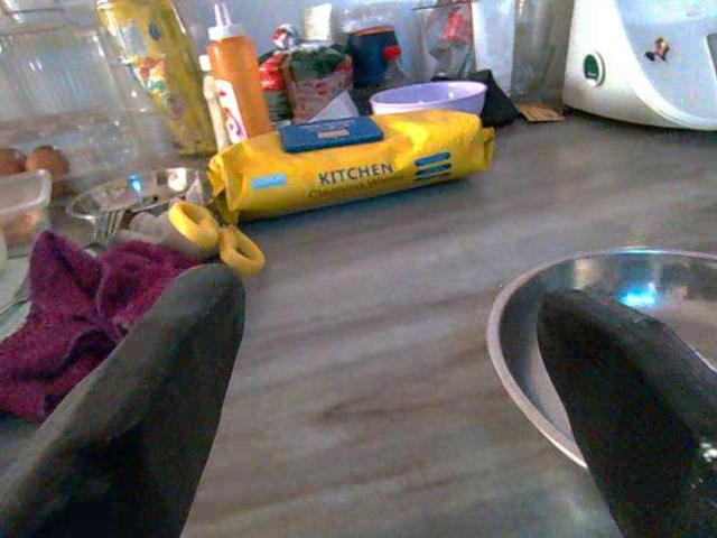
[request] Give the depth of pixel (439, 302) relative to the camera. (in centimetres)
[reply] I'd say 26.5 centimetres.
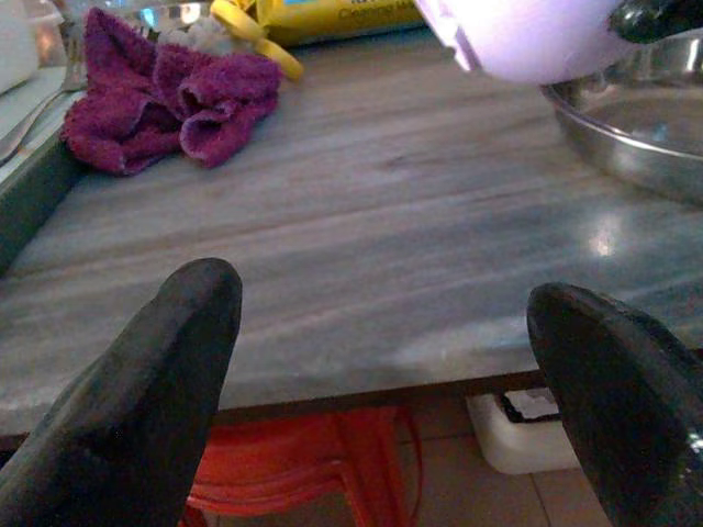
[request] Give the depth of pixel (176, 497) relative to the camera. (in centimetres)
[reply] I'd say 7.0 centimetres.
